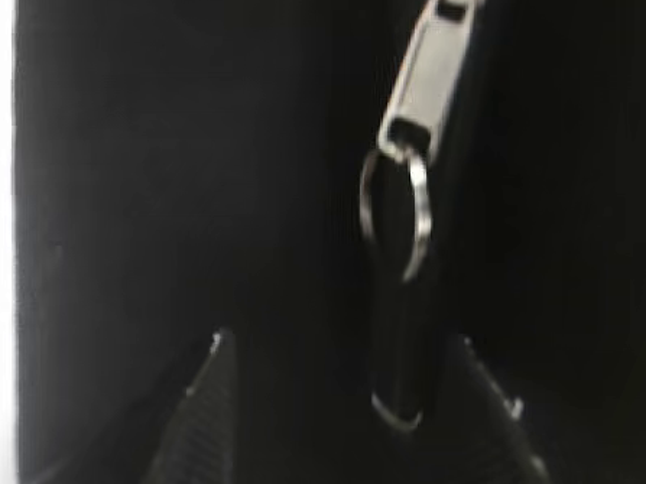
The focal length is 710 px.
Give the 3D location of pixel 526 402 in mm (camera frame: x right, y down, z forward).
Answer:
(26, 21, 94)

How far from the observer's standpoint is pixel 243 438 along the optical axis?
0.482ft

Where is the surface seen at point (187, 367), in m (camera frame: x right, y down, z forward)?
(-0.019, 0.018, 0.103)

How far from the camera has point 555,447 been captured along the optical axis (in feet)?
0.274

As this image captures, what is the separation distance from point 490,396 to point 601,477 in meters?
0.019

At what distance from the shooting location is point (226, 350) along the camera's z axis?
11.1cm

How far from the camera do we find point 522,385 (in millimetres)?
100

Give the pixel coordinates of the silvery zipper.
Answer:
(434, 45)

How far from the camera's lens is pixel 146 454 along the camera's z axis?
82 millimetres

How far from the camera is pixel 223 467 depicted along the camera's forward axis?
111mm

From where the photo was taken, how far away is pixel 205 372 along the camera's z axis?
10.2cm

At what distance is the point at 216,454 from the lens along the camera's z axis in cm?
10.5

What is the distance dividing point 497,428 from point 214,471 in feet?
0.136
